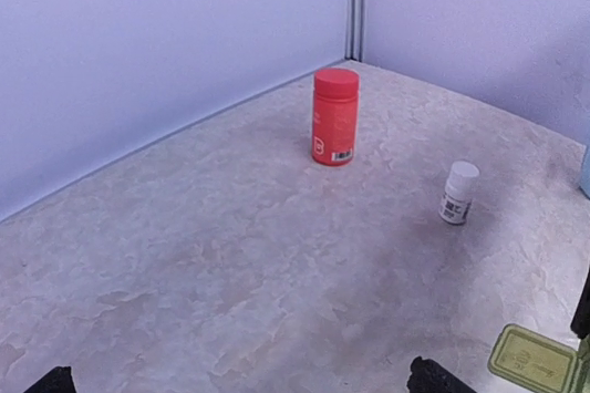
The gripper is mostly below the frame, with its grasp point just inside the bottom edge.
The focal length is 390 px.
> Tell me if the small white bottle @ [456, 200] is further right than the fingers. Yes or no?
yes
> How far ahead of the fingertips is the red bottle @ [337, 95], measured along the gripper's pointing direction (centimetres)?
Looks like 35.0 cm.
> is the red bottle @ [337, 95] more right than the gripper fingers
Yes or no?
yes
> how far in front of the tool tip is the small white bottle @ [456, 200], along the approach
Give it in centimetres.
24.6 cm along the approach axis.
> How big a vertical shift, in the tool frame, aims the gripper at the red bottle @ [337, 95] (centimetres)?
0.7 cm up in the wrist view.
